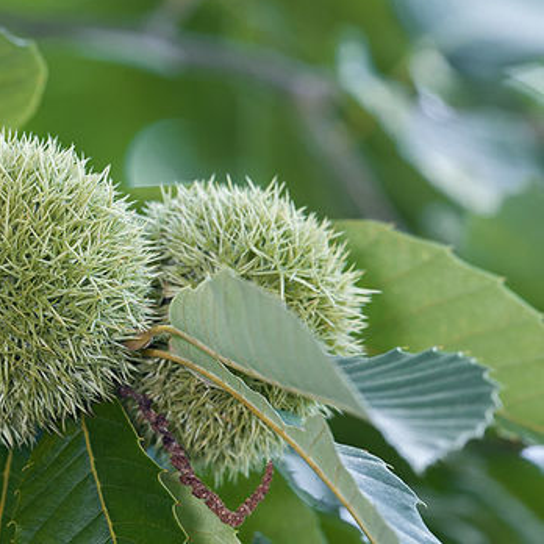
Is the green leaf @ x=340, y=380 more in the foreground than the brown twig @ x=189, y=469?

Yes.

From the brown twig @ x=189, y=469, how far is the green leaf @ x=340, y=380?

Approximately 65mm.

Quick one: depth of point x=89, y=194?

Approximately 252mm.

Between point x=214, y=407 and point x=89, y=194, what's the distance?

Approximately 51mm.

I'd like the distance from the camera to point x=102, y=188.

Approximately 255mm.

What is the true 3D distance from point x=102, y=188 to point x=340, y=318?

Approximately 59mm.

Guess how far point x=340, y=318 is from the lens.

Approximately 265mm.

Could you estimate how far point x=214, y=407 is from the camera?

Approximately 253mm.

